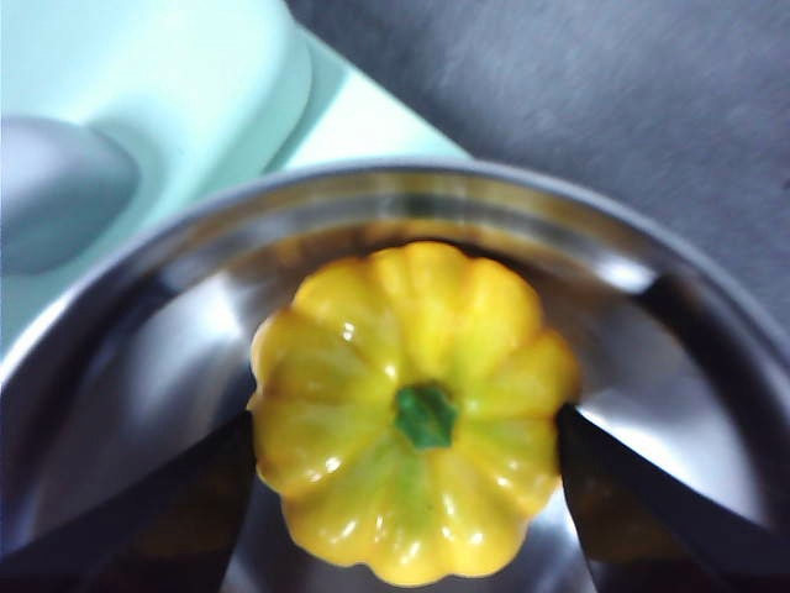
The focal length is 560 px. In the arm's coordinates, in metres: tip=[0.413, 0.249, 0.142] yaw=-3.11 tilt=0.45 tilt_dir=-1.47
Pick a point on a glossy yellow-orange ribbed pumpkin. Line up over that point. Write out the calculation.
Glossy yellow-orange ribbed pumpkin: pixel (412, 493)
Spot straight below the gripper: (409, 428)
Gap right in the picture ≈ 0.001 m
Gap up in the picture ≈ -0.013 m
Picture right, in the arm's axes = (cos(yaw), sin(yaw)) = (cos(-3.11), sin(-3.11)) = (-1.000, -0.032)
Picture up, in the arm's axes = (-sin(yaw), cos(yaw)) = (0.032, -1.000)
Move = gap right × picture right + gap up × picture up = 0.001 × (-1.000, -0.032) + (-0.013) × (0.032, -1.000) = (-0.001, 0.013) m
New position = tip + move = (0.413, 0.249) + (-0.001, 0.013) = (0.412, 0.262) m
Distance to move = √((-0.001)² + 0.013²) = 0.013 m
Lined up before moving (within 0.02 m)? 0.013 < 0.02, so yes
